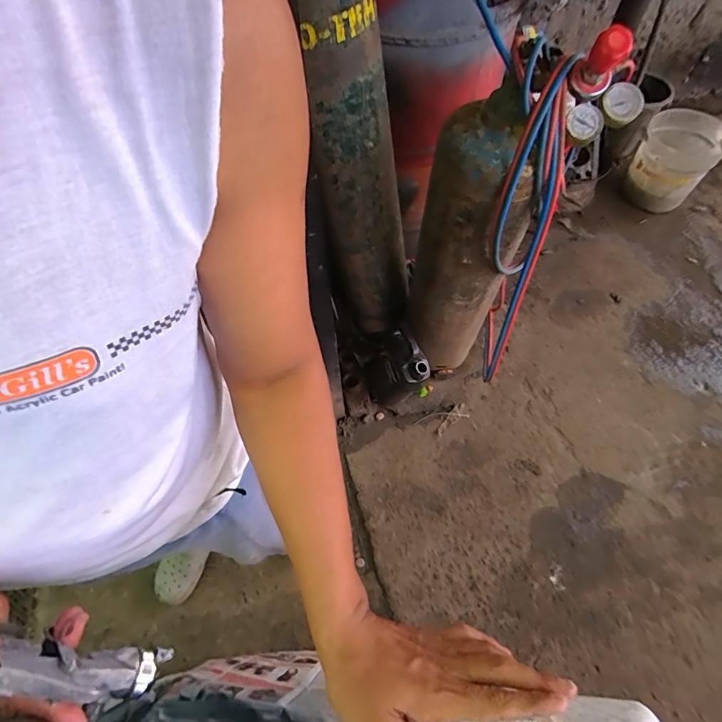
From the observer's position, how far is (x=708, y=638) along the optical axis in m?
1.147

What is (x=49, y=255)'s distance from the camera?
0.181 meters

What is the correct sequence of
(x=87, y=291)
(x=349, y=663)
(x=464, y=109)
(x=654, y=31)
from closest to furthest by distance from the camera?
1. (x=87, y=291)
2. (x=349, y=663)
3. (x=464, y=109)
4. (x=654, y=31)

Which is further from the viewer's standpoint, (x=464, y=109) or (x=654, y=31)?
(x=654, y=31)

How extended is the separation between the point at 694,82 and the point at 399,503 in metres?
2.360

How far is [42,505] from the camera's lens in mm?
282

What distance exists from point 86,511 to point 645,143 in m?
2.154

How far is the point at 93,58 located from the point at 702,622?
65.55 inches

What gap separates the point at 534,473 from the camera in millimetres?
1354

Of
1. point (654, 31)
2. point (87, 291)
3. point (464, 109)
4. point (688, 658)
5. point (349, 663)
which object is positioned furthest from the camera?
point (654, 31)

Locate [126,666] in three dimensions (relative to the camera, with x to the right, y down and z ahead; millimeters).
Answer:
(-163, 212, 294)

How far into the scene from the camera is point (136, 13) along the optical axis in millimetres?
162

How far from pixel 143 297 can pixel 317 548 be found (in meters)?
0.250

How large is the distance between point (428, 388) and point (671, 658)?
97.8 cm

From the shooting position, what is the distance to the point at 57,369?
0.212 m

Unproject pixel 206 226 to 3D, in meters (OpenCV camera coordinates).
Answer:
(-0.083, -0.072, 0.227)

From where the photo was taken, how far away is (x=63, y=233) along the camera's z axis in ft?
0.593

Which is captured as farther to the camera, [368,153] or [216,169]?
[368,153]

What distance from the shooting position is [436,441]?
1423mm

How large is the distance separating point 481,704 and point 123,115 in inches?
16.60

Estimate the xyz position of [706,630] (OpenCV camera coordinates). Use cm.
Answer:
(94.3, 73.5, 115.5)

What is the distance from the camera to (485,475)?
1370 mm

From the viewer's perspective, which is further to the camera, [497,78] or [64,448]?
[497,78]
